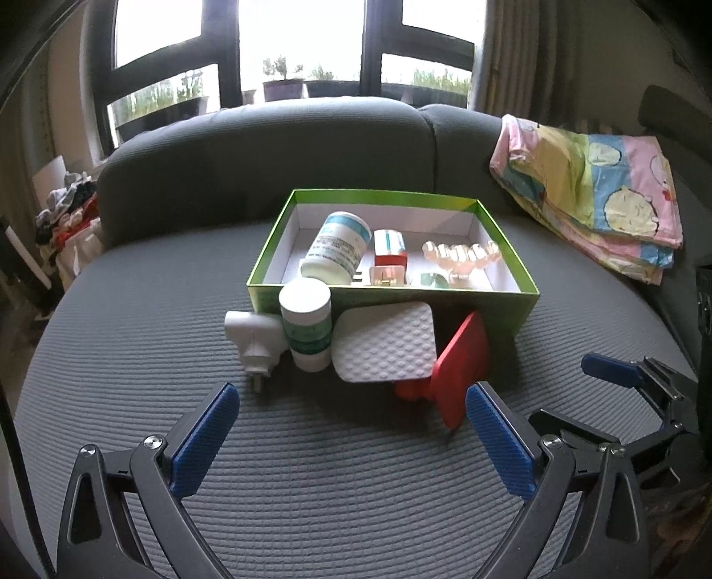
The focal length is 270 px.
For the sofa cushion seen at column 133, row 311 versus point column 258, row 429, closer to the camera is point column 258, row 429.
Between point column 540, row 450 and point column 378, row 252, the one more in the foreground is point column 540, row 450.
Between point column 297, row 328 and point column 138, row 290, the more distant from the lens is point column 138, row 290.
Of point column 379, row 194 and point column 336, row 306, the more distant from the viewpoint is point column 379, row 194.
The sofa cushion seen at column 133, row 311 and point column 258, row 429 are 252mm apart.
